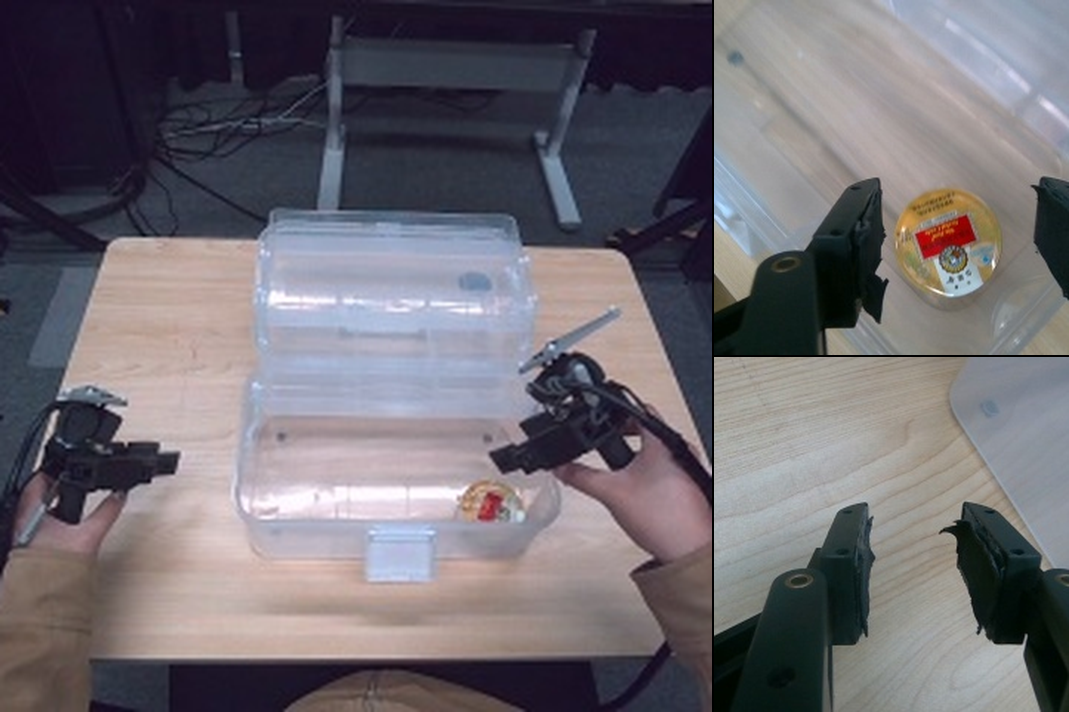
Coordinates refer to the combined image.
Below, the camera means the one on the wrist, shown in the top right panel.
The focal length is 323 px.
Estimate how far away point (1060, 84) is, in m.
0.239
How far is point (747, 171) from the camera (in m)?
0.254
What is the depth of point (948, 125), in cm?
24.2
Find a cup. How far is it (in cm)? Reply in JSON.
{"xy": [949, 244], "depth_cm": 20.3}
